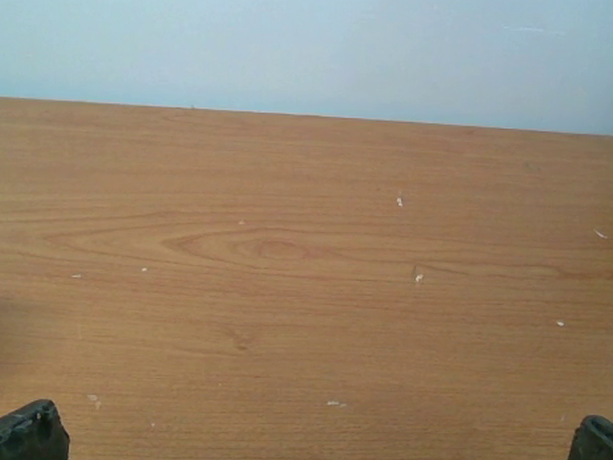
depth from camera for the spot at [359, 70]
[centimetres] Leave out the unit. 44.1
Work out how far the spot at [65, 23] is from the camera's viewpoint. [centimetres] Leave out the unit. 43.1
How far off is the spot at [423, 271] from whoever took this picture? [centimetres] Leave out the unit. 29.7
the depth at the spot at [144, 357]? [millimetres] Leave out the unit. 237
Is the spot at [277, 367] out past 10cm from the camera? Yes
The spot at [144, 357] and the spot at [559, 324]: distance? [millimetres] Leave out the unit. 210
